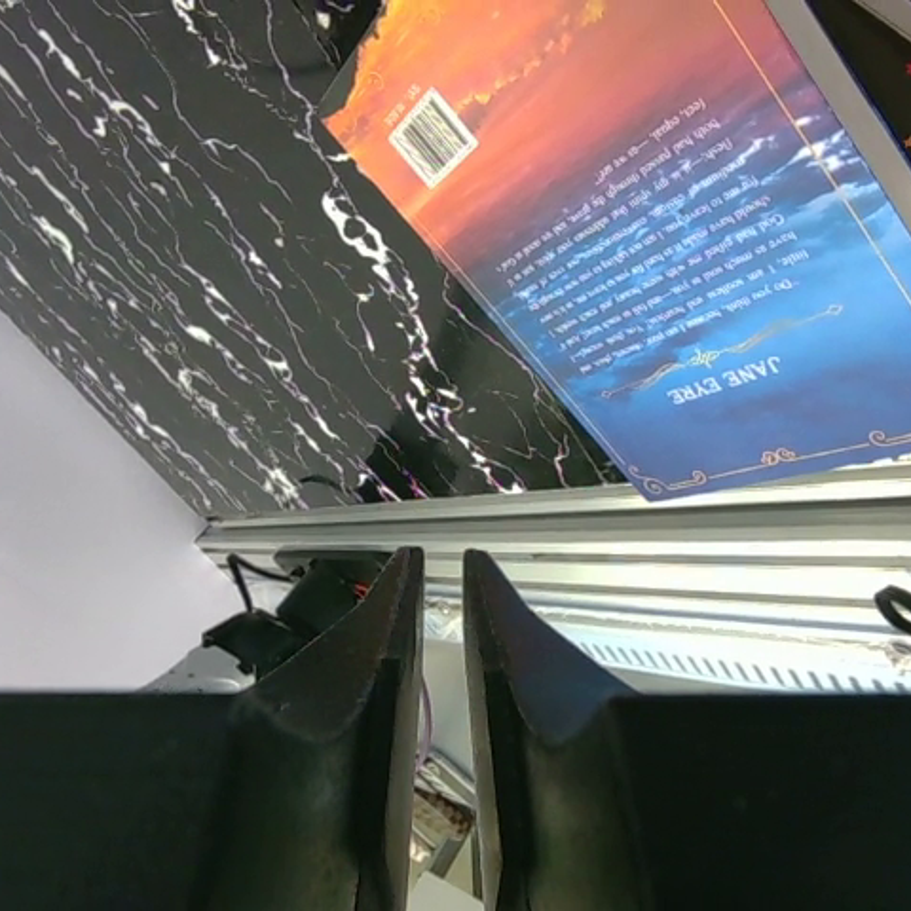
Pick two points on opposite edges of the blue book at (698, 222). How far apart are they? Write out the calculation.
Actual size ≈ 14.4 cm
Opposite edges: (534, 365), (853, 88)
Size in pixels = √((853 − 534)² + (365 − 88)²) = 422 px
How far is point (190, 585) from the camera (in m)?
0.936
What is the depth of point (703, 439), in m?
0.281
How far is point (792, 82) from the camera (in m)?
0.180
